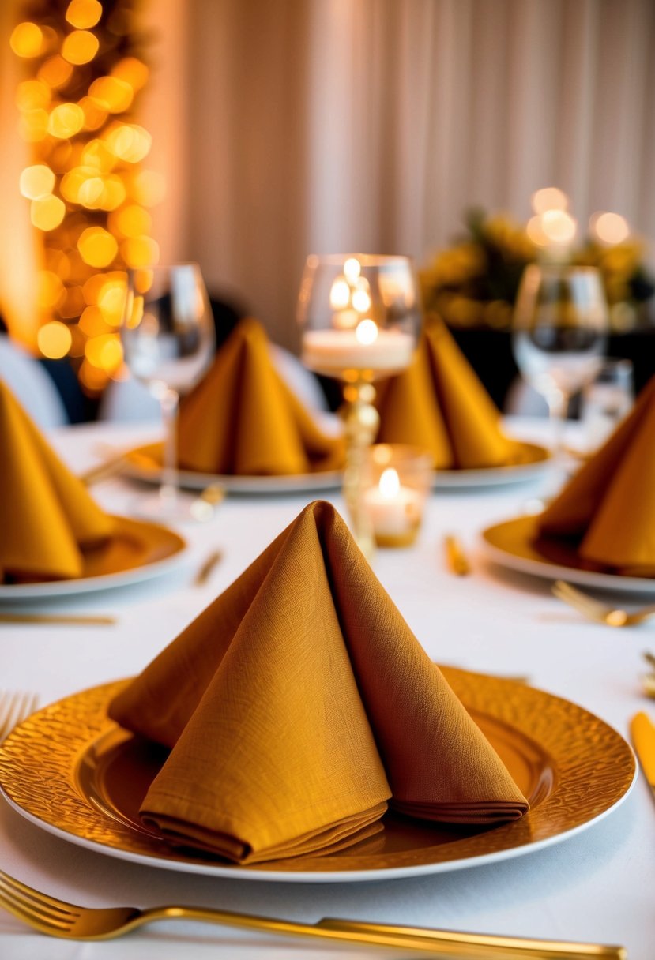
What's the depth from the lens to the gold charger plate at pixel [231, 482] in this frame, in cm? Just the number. 177.7
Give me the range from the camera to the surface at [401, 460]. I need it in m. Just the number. 1.583
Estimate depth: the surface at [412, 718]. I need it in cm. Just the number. 105.8
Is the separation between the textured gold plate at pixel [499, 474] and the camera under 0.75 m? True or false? false
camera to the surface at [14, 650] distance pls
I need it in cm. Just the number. 132.1
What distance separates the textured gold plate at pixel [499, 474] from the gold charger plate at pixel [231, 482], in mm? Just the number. 288
